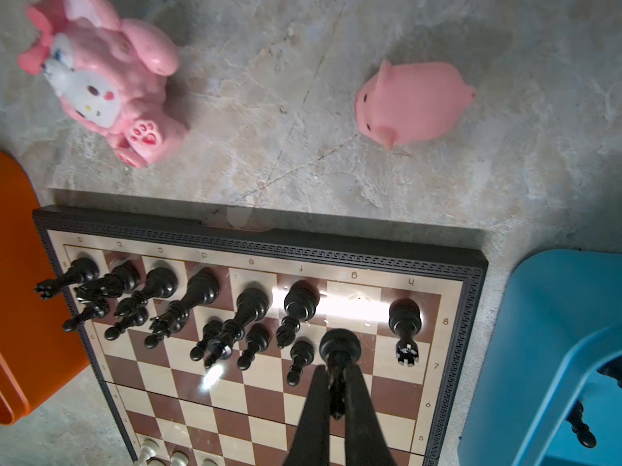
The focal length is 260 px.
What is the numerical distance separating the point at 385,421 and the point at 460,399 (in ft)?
0.177

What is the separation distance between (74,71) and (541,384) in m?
0.229

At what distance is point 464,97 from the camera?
0.096m

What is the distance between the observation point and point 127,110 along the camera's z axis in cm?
12.7

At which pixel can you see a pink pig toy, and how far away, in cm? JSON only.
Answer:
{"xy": [409, 105], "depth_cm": 10.1}

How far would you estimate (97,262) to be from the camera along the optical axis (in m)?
0.196

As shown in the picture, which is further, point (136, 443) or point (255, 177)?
point (136, 443)

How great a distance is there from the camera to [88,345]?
235mm

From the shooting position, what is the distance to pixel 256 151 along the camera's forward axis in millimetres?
153

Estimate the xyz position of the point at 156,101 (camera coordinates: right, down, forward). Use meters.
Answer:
(-0.075, -0.061, 0.137)

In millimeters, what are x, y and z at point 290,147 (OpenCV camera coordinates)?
(-11, -44, 147)

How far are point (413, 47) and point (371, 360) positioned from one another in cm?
16.2

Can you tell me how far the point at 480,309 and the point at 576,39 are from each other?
0.129 m

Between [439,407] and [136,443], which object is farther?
[136,443]

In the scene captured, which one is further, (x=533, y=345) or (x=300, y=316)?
(x=300, y=316)

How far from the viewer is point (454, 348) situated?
14.4 cm

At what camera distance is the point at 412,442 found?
0.587 feet

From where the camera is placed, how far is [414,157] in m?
0.130

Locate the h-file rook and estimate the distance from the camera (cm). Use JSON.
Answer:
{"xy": [404, 319], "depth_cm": 13.8}
